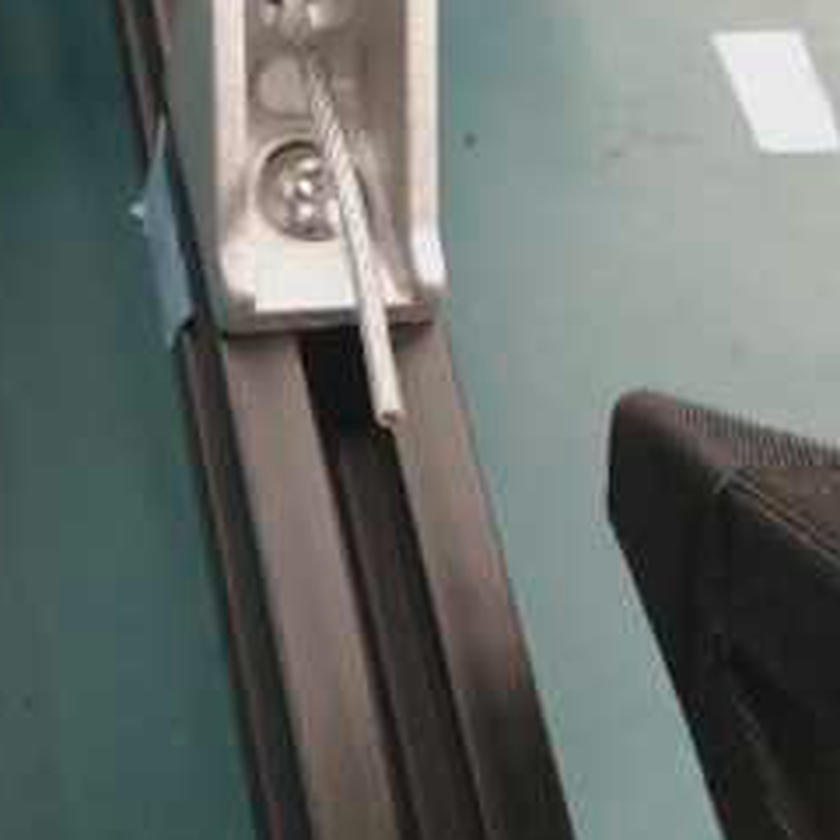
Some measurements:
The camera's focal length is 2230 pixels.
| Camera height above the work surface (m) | 0.182 |
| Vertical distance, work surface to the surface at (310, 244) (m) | 0.039 |
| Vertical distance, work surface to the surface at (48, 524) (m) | 0.000 |
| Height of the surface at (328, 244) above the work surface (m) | 0.039 |
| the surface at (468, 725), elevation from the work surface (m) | 0.037 |
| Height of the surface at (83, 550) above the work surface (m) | 0.000 |
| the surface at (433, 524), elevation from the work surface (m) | 0.036 |
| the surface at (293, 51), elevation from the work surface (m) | 0.044 |
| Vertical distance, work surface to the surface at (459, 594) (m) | 0.036 |
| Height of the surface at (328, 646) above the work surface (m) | 0.035 |
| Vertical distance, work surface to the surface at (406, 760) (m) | 0.034 |
